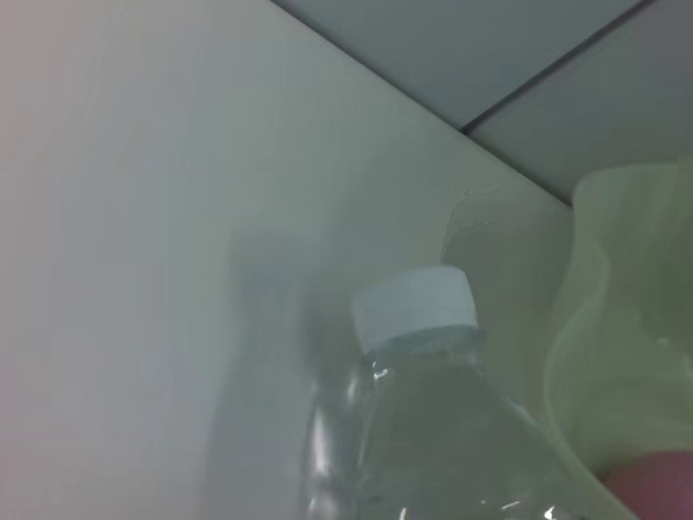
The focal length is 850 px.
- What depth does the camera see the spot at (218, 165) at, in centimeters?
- Maybe 24.7 centimeters.
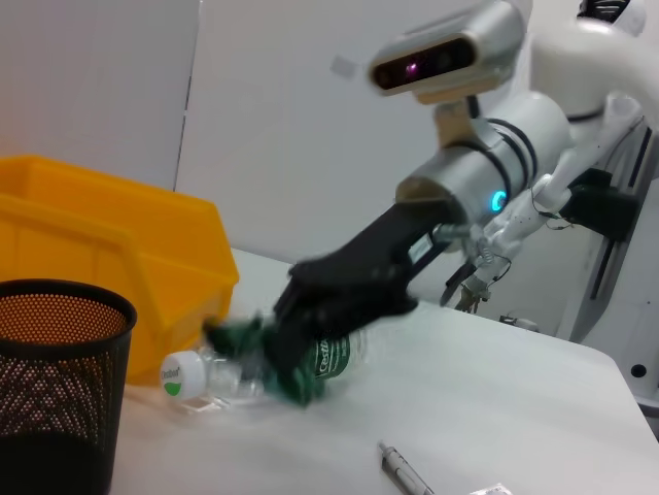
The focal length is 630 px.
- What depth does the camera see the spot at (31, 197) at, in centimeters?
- Maybe 56.8 centimeters.
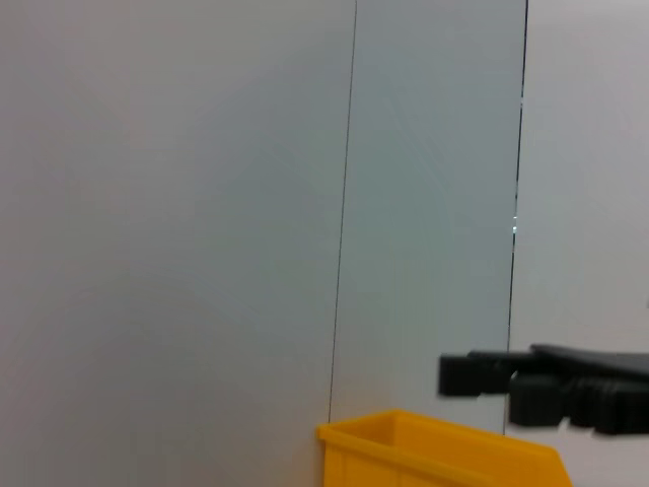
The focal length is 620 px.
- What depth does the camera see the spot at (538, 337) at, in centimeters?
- Maybe 90.4 centimeters.
